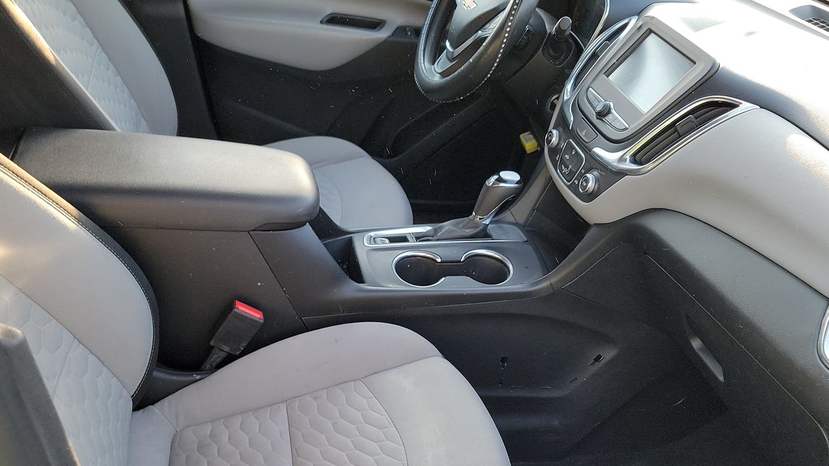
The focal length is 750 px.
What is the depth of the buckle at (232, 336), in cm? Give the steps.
Edge pixels: (251, 306), (210, 372)
Real span ≈ 11.0 cm
Span in pixels = √((251 − 210)² + (372 − 306)²) = 78 px
Distance = focal length × real span ÷ span in pixels = 750 × 11.0 ÷ 78 = 105.8 cm
